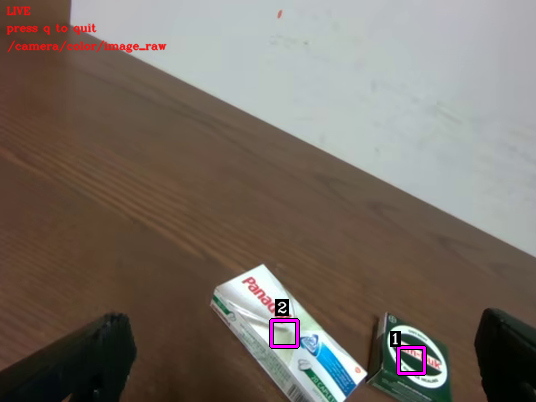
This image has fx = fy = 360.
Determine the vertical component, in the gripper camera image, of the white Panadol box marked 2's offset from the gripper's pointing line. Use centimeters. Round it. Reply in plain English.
I'd say 13cm down.

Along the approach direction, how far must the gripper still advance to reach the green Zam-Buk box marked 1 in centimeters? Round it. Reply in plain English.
14cm along the approach axis.

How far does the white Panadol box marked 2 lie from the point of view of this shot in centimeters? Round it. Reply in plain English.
I'd estimate 26cm.

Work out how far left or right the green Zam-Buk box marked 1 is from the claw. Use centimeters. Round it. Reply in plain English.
Should be 9cm to the right.

